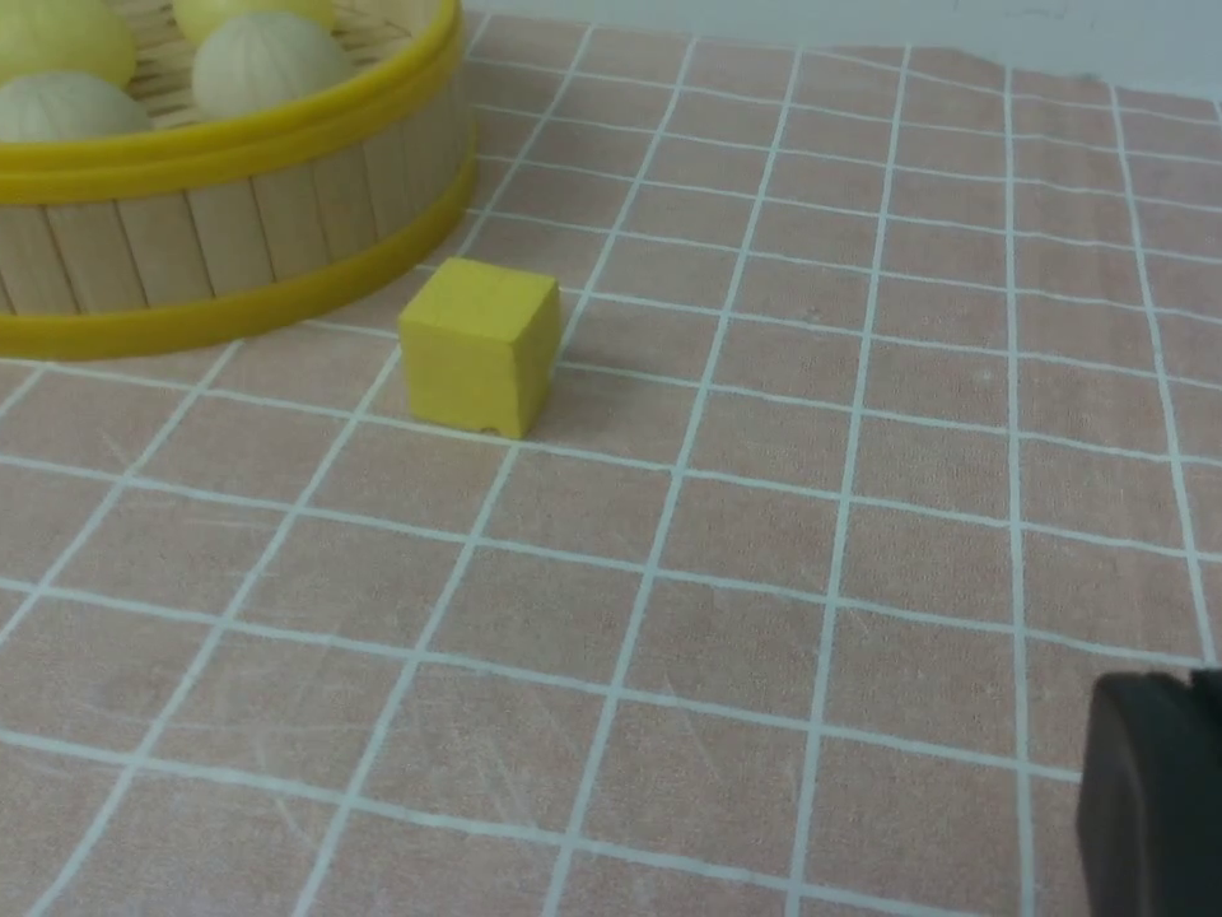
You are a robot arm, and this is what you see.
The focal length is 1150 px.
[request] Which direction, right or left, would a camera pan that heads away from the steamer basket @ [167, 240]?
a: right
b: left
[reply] a
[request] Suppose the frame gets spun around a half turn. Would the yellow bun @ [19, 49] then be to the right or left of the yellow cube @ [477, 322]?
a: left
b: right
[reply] b
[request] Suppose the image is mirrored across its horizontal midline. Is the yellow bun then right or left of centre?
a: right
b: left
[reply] b
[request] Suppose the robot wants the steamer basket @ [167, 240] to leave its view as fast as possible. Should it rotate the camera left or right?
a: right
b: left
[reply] a
